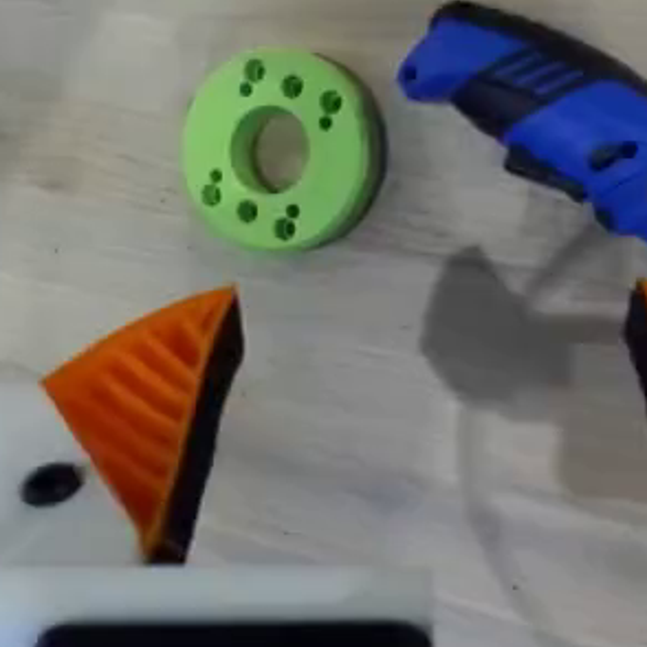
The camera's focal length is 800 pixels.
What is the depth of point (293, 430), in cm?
37.3
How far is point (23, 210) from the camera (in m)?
0.41
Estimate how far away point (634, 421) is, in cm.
32.8
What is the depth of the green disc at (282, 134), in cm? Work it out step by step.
Physical span ≈ 8.5 cm
Endpoints: (282, 49), (282, 249)
Apparent span = 249 - 49 = 200 px
Distance from the camera = focal length * physical span / apparent span = 800 * 8.5 / 200 = 34.0 cm
